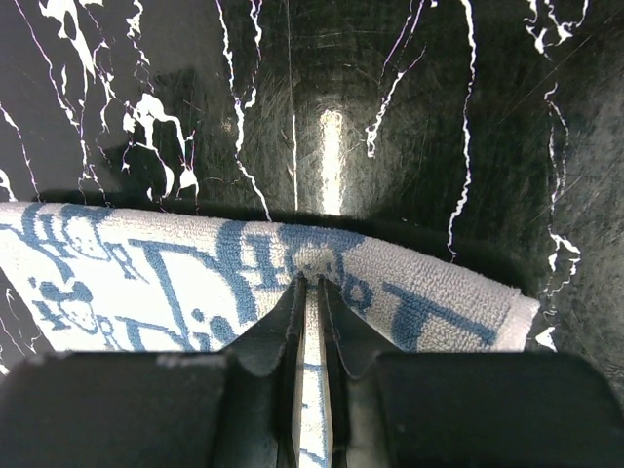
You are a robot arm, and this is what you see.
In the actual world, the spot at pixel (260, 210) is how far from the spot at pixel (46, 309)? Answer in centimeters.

15.7 centimeters

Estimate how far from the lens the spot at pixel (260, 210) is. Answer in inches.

5.9 inches

